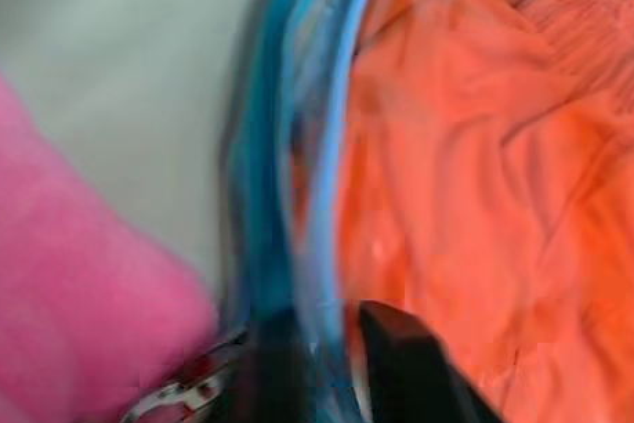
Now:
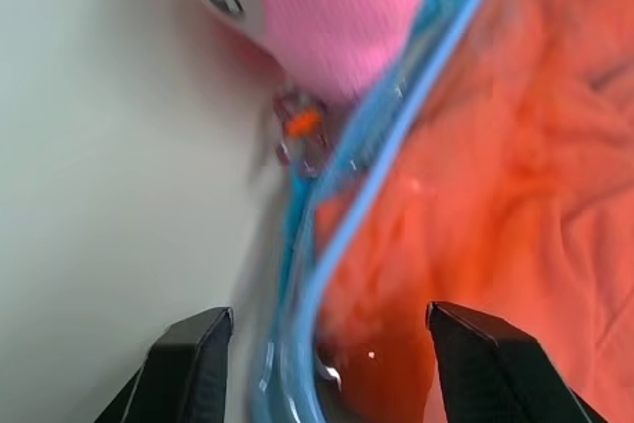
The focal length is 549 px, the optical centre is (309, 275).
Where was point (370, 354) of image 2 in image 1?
moved
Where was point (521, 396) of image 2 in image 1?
on the gripper
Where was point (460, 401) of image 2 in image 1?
on the gripper
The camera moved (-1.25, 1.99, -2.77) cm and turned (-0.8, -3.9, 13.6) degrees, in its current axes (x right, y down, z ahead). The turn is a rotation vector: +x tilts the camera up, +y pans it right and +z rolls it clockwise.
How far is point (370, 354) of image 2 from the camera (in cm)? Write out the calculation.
In image 1: it moved, so can't triangulate
Estimated depth ≈ 11.3 cm
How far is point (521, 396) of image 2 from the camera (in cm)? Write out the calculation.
In image 1: it moves with the camera, so can't triangulate
Estimated depth ≈ 6.8 cm
